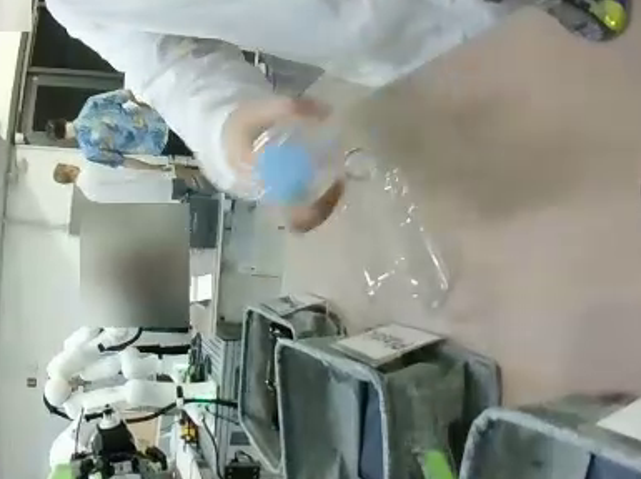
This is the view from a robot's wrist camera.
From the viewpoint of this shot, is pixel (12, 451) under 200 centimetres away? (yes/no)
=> No
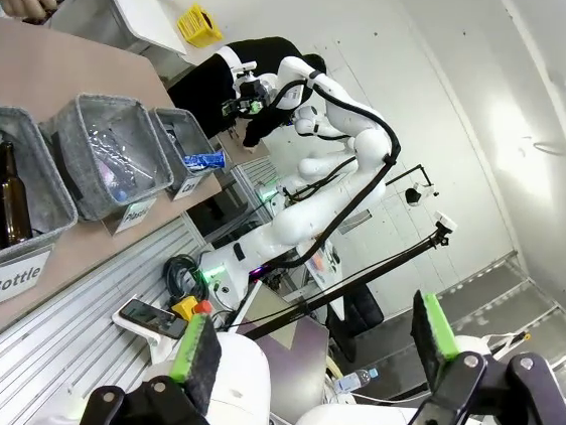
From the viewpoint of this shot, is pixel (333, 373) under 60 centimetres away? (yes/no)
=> No
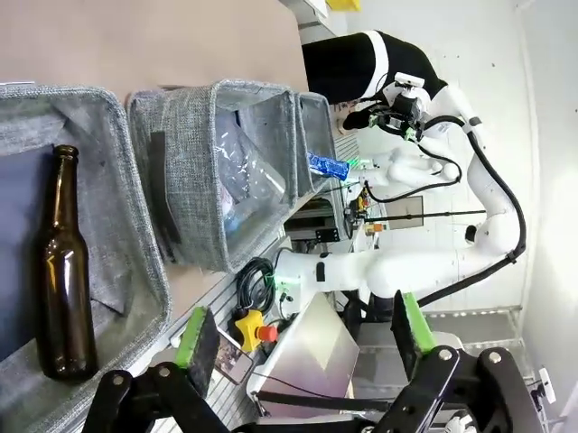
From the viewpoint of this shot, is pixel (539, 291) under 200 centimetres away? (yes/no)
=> No
